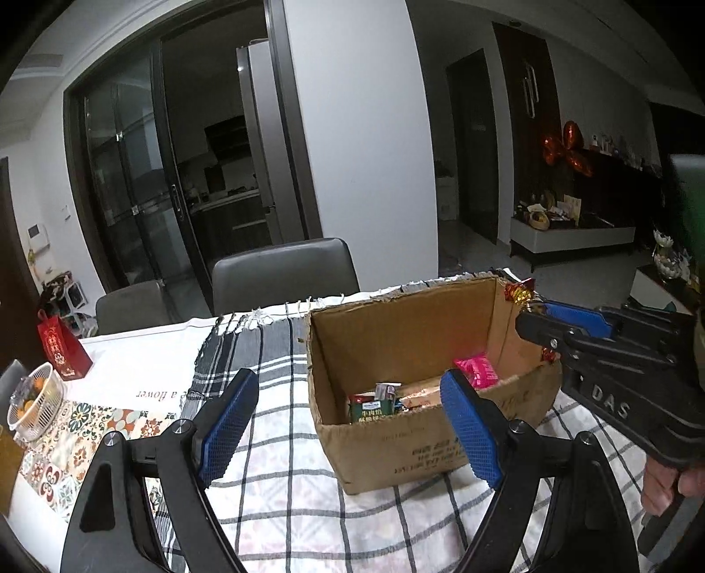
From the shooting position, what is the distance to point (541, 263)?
200.0 cm

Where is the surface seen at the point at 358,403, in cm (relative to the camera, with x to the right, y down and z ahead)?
(1.0, 12.0, 29.8)

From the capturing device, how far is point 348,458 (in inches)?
7.07

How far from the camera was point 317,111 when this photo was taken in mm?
997

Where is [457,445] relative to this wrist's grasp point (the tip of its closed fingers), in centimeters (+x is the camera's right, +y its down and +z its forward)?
(9.5, 9.3, 7.0)

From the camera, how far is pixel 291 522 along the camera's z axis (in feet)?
0.69

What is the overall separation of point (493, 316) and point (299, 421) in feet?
0.95

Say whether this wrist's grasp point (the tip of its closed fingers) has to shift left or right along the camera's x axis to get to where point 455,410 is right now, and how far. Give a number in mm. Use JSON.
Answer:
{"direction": "right", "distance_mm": 43}

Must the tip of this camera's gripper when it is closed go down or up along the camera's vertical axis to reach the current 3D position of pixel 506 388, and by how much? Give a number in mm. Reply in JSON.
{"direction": "down", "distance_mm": 29}

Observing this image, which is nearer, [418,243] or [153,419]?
[153,419]

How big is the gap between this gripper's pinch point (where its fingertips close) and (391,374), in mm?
223

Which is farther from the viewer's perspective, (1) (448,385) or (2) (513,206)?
(2) (513,206)

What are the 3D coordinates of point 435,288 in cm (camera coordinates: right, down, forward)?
(9.6, -1.3, 28.9)

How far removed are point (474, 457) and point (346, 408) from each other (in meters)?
0.27

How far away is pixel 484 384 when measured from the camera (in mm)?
296

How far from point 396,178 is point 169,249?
1.35 metres

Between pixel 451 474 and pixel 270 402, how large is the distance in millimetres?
267

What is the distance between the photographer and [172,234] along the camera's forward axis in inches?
51.69

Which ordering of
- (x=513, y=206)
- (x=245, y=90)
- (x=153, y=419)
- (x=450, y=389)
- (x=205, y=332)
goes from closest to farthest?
(x=450, y=389), (x=153, y=419), (x=205, y=332), (x=245, y=90), (x=513, y=206)

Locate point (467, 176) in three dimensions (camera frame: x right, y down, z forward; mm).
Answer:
(1406, -1470, 2776)

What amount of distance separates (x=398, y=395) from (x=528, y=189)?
98.02 inches

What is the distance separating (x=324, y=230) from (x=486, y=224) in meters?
2.17

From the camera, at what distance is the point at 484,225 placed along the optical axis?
8.770 feet

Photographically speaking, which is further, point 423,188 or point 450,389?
point 423,188

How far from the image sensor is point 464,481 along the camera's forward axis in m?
0.23

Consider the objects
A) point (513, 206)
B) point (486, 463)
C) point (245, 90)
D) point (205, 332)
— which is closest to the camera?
point (486, 463)

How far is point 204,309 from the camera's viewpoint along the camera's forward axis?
1593 mm
